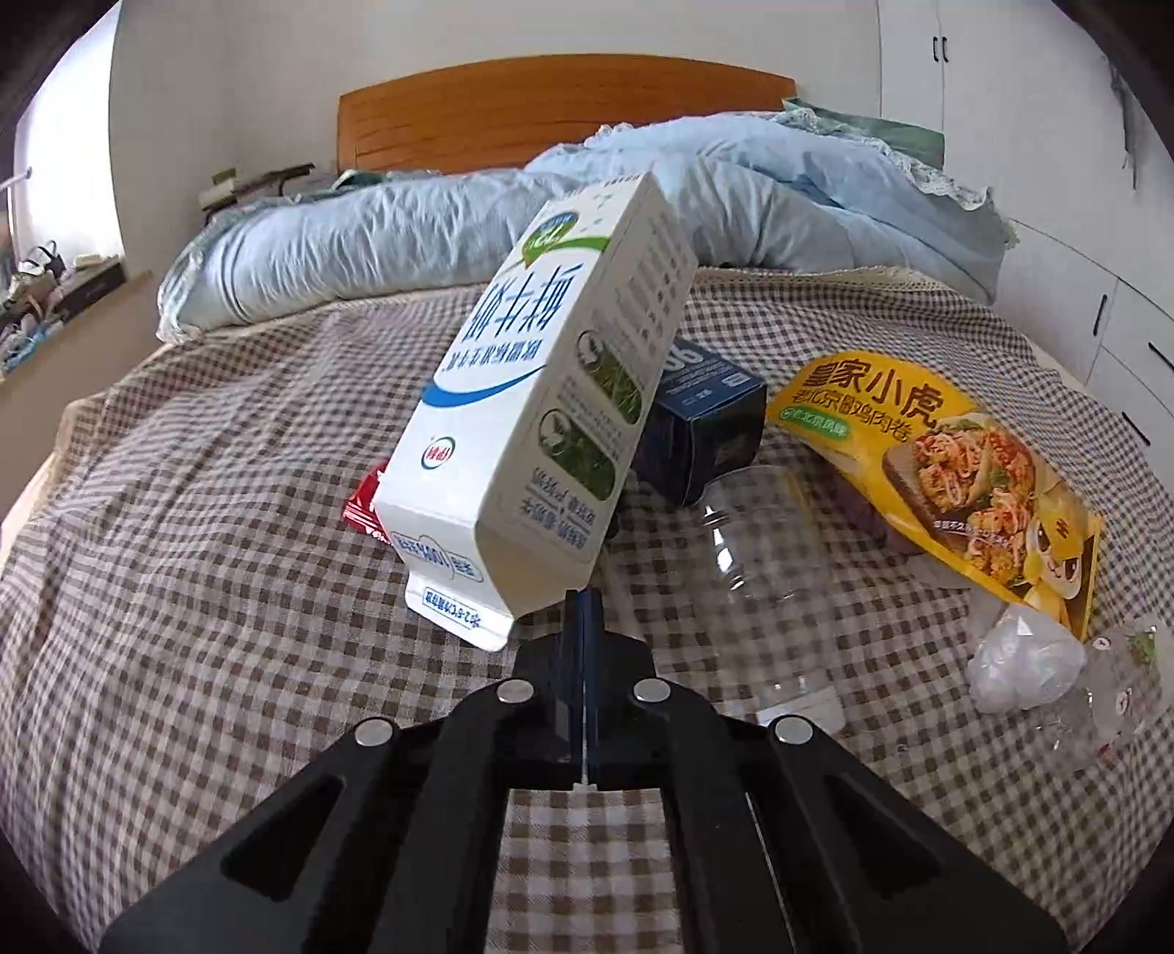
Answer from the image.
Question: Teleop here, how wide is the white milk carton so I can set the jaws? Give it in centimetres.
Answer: 8.8 centimeters

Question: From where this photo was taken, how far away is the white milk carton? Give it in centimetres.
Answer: 13.6 centimeters

